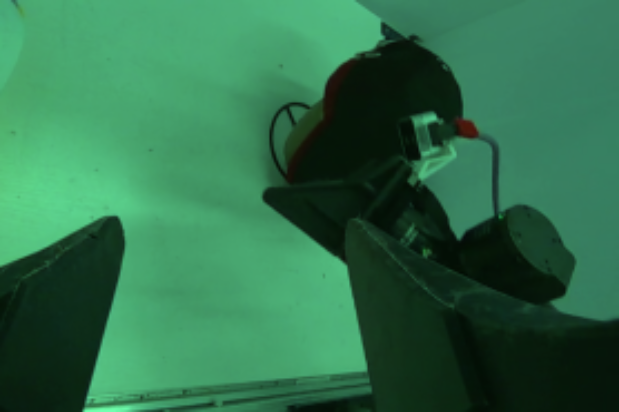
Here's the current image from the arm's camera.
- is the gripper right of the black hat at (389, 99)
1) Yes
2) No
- 2
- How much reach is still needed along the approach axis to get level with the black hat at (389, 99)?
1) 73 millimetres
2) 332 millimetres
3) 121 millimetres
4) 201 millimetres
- 2
